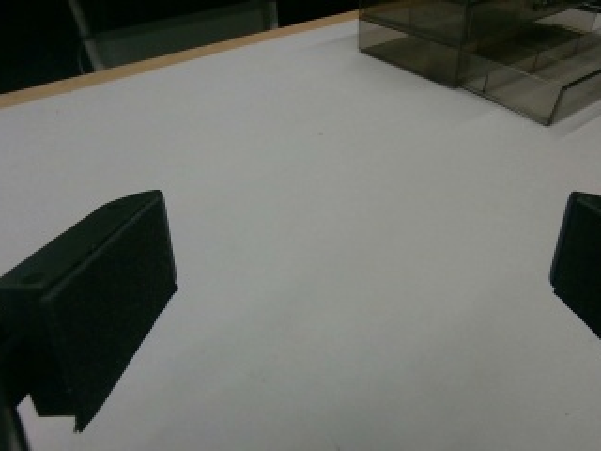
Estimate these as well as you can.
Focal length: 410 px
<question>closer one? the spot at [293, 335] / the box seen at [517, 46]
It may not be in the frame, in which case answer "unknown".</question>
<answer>The spot at [293, 335].</answer>
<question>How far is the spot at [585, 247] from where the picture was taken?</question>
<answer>7.7 cm.</answer>
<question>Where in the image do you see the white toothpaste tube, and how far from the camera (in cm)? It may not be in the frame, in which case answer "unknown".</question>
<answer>unknown</answer>
